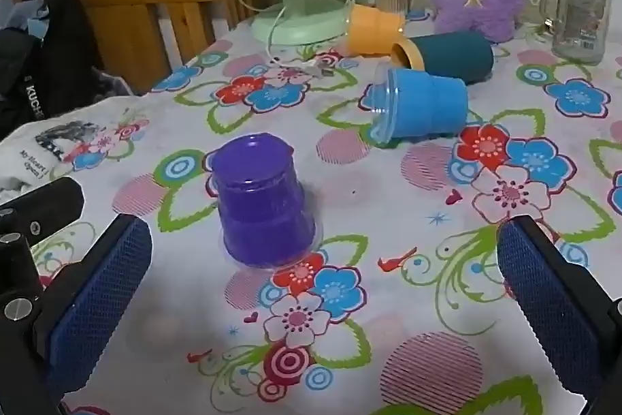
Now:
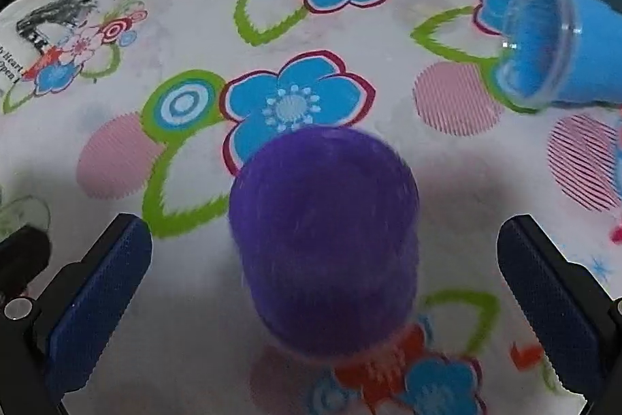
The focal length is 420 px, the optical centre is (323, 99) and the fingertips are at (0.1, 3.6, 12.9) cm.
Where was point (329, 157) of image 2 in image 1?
[252, 145]
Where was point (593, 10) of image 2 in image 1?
[413, 76]
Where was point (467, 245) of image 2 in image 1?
[348, 214]
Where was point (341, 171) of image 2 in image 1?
[257, 149]
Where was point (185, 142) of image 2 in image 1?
[182, 185]
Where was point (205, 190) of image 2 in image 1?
[197, 206]
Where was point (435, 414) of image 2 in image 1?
[334, 298]
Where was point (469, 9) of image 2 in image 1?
[356, 99]
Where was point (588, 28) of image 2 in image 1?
[407, 87]
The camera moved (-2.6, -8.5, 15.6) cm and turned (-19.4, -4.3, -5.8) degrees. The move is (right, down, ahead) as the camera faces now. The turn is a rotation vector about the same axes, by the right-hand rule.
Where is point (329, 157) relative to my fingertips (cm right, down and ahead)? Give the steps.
Match in image 1: (252, 145)
Lens distortion: small
Corrected for the turn = (252, 145) rotated by (19.4, 4.3, 5.8) degrees = (286, -5)
Parallax in y = -5 − 157 = -162 px
Pixels from centre = -5 − 99 = -104 px
Depth = (focal length × move down − pixels from centre × move ahead) / parallax = (420 × (-8.5) − (-104) × 15.6) / (-162) = (-3570 − (-1622.4)) / (-162) = -1947.6 / (-162) = 12.0 cm
Right of the camera = (x − centre x) × depth / focal length = (329 − 323) × 12.0 / 420 = 0.2 cm
Down from the camera = (y − centre y) × depth / focal length = (157 − 99) × 12.0 / 420 = 1.7 cm
From the fingertips = (right, down, depth) − fingertips = (0.2, 1.7, 12.0) − (0.1, 3.6, 12.9) = (0.1, -1.9, -0.9) cm
Is that point where the fingertips would close? no
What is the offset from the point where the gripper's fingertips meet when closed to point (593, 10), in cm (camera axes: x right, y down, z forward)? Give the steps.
Match in image 1: (413, 76)
Lens distortion: too large to triangulate
Depth ≈ 17.9 cm
Right of the camera ≈ 13.8 cm
Down from the camera ≈ -4.5 cm
From the fingertips = (right, down, depth) − fingertips = (13.8, -4.5, 17.9) − (0.1, 3.6, 12.9) = (13.7, -8.1, 5.0) cm
Is that point where the fingertips would close? no
